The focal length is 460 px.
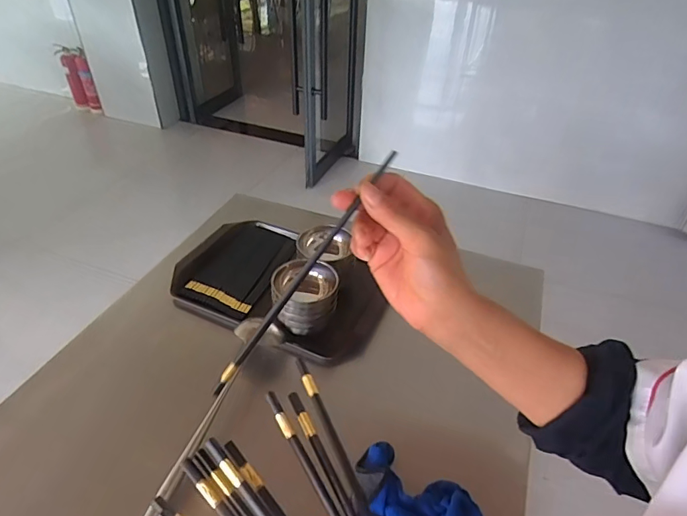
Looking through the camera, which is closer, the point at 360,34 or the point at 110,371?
the point at 110,371

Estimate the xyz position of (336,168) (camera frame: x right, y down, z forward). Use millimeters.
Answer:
(-40, -550, 2811)

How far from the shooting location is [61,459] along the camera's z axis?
727 mm

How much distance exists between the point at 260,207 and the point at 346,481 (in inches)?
35.44

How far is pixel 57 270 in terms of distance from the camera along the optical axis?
7.238 feet

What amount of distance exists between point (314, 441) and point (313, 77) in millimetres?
2246

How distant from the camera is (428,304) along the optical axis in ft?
1.13

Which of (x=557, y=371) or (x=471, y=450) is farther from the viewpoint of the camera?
(x=471, y=450)

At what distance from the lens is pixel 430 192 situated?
2.82 meters

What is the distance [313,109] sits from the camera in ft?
8.18

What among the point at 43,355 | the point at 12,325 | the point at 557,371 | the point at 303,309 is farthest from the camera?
the point at 12,325

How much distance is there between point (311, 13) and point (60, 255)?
1.69 m

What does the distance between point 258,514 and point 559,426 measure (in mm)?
253

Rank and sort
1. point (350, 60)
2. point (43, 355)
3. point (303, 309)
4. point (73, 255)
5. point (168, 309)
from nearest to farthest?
point (303, 309) < point (168, 309) < point (43, 355) < point (73, 255) < point (350, 60)

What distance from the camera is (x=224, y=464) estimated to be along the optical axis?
32.8cm

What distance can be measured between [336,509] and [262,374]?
0.50 metres

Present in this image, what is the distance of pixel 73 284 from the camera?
83.53 inches

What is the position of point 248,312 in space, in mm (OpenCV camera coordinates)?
(-179, 103, 861)

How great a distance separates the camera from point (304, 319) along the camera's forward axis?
2.573ft

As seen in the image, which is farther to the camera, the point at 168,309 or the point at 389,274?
the point at 168,309

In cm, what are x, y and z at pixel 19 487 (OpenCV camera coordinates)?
(-48.5, 34.3, 68.2)

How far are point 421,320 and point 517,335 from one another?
0.265 ft

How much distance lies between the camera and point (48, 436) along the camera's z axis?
28.99 inches
